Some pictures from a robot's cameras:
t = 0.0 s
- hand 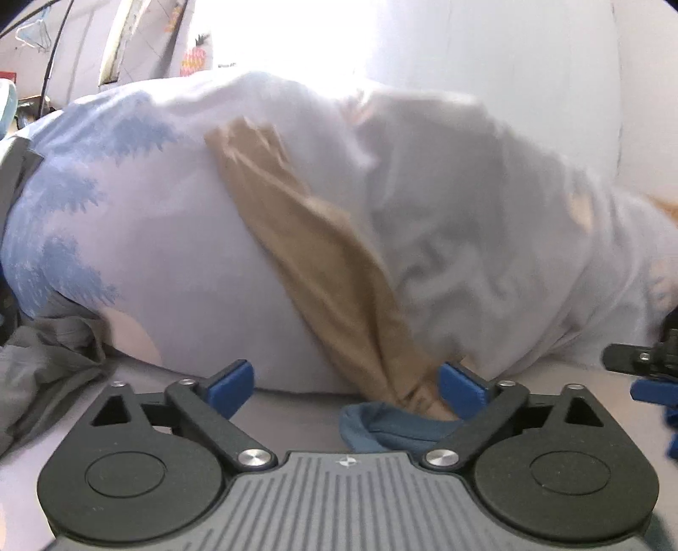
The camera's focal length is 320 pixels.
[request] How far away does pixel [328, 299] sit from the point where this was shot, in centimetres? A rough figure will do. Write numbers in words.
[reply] Twenty-three centimetres.
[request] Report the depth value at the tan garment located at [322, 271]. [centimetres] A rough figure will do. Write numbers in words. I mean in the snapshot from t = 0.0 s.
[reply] Twenty-three centimetres.
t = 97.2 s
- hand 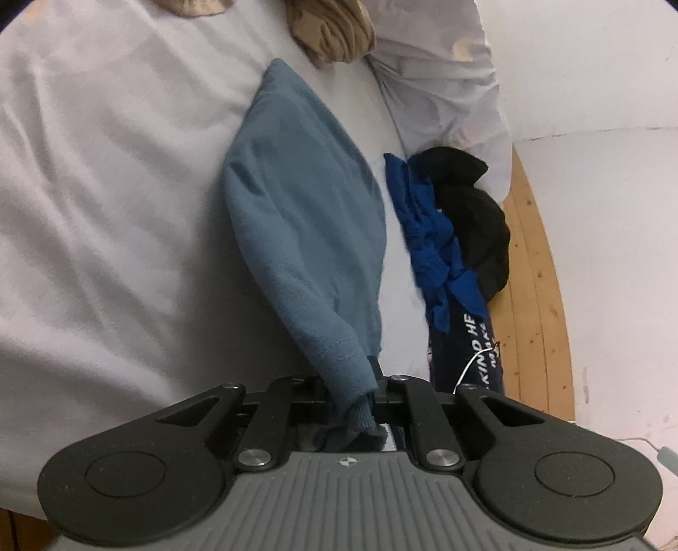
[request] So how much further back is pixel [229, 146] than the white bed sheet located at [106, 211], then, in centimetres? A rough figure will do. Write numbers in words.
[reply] Eight centimetres.
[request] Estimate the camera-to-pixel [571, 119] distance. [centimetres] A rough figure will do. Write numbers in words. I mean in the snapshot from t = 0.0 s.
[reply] Eighty-one centimetres.
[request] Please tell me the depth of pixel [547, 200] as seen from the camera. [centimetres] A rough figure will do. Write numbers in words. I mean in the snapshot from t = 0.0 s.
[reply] Thirty-four centimetres.
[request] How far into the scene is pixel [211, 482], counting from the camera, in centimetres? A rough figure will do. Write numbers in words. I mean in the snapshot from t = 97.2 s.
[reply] Five centimetres.
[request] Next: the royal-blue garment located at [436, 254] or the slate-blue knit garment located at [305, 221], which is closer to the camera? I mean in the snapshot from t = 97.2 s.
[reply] The slate-blue knit garment.
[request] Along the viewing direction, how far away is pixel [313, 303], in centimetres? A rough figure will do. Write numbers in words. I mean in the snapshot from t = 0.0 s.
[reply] Twenty-three centimetres.
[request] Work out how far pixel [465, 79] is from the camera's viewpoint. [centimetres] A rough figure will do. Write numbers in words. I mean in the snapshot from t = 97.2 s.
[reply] Sixty centimetres.
